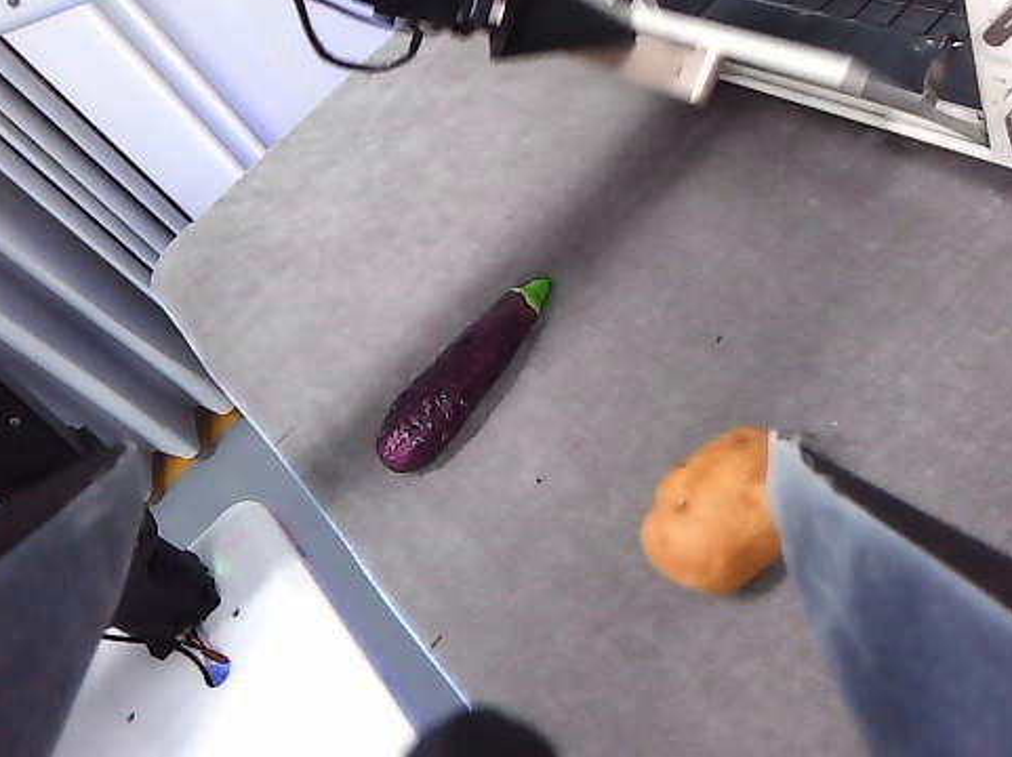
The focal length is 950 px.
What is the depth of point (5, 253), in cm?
147.1
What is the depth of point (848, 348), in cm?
53.9
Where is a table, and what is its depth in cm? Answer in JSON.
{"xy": [682, 276], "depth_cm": 62.5}
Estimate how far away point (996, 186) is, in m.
0.556
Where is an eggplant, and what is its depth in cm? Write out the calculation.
Position in the image: (461, 381)
Edges: (384, 465), (550, 281)
Apparent span = sqrt((550 - 384)**2 + (465 - 281)**2) = 248 px
Actual span ~ 17.2 cm
Distance from the camera = focal length * actual span / apparent span = 950 * 17.2 / 248 = 65.9 cm
